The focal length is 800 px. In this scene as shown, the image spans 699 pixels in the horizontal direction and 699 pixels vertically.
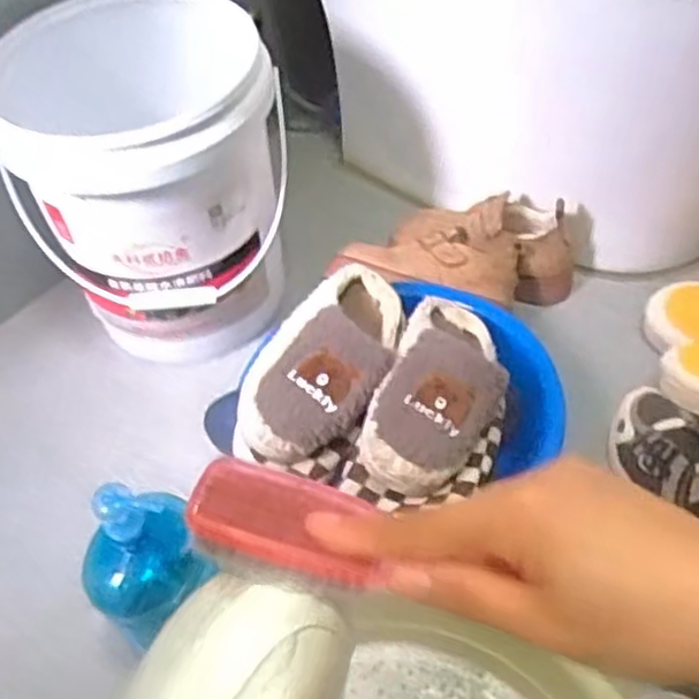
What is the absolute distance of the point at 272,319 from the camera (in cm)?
104.0

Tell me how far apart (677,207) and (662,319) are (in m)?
0.184

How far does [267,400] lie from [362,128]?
0.542 metres

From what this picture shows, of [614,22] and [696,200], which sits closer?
[614,22]

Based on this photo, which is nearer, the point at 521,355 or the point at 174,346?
the point at 521,355

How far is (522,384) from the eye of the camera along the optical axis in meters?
0.866

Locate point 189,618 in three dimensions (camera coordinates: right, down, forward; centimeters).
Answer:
(-6.2, 10.4, 30.7)

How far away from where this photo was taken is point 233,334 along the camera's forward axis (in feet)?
3.361

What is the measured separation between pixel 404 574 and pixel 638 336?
2.428ft

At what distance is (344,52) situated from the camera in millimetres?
1083

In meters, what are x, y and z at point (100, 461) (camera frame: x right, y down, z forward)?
(-0.290, 0.130, 0.930)

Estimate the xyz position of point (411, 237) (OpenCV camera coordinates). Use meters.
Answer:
(0.078, -0.140, 1.019)

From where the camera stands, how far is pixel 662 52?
2.816ft

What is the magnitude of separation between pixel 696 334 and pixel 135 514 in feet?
2.113

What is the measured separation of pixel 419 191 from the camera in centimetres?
115.1

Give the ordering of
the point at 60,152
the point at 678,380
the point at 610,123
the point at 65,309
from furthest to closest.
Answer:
the point at 65,309, the point at 610,123, the point at 678,380, the point at 60,152

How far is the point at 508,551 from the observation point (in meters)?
0.272

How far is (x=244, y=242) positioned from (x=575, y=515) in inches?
27.68

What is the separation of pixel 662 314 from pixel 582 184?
0.202m

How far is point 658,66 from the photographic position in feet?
2.868

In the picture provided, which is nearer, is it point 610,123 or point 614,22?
point 614,22

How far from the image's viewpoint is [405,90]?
1065 mm

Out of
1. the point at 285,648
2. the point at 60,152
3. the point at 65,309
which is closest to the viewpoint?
the point at 285,648
